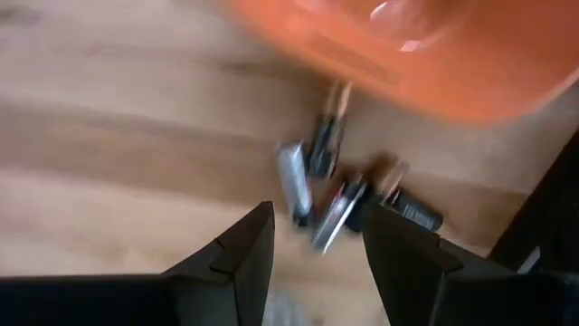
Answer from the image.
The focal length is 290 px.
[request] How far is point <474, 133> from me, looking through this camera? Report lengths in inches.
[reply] ~5.9 inches
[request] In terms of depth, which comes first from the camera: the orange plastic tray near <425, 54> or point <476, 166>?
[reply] The orange plastic tray near <425, 54>
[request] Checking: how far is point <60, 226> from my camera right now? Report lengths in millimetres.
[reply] ~172 millimetres
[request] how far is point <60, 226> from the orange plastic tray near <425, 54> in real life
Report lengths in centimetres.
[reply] ~21.6 centimetres
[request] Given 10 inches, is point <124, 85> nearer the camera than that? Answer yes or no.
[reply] Yes
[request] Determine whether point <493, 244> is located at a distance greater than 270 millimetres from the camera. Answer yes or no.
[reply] No
